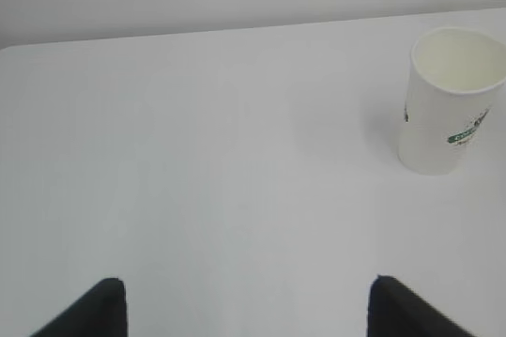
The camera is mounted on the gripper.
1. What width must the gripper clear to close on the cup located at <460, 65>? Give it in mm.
71 millimetres
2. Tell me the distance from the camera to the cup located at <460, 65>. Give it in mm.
428 millimetres
